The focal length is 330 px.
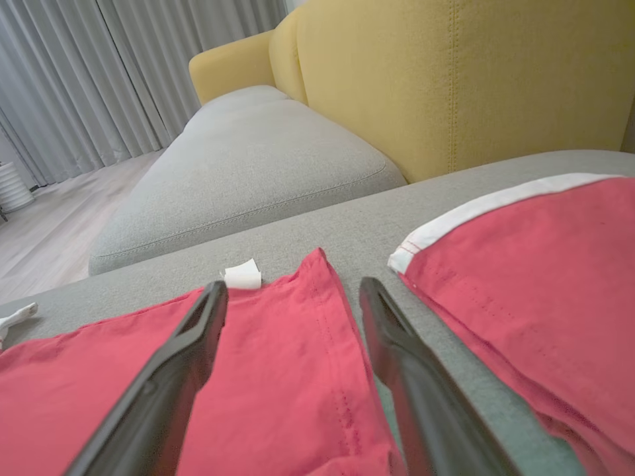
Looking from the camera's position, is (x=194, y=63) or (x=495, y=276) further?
(x=194, y=63)

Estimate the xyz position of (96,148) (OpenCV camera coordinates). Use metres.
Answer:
(-2.230, -0.914, 3.176)

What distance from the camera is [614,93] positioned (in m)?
0.470

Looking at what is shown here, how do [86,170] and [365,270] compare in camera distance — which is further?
[86,170]

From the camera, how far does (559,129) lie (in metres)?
0.475

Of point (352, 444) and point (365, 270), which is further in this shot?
point (365, 270)

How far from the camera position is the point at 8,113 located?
2.863 metres

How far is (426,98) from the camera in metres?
0.489

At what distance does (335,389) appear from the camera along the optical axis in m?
0.152

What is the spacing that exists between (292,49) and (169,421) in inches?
63.72

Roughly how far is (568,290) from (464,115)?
37.9 cm

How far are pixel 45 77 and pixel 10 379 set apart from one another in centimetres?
382.2

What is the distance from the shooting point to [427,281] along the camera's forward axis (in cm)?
18.3

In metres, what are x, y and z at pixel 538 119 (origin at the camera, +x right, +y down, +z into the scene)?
(0.292, -0.156, 0.465)

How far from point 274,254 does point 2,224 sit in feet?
10.029

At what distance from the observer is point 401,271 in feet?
0.631

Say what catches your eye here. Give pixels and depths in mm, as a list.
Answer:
- yellow armchair [460,80]: 445 mm

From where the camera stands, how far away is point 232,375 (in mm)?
171
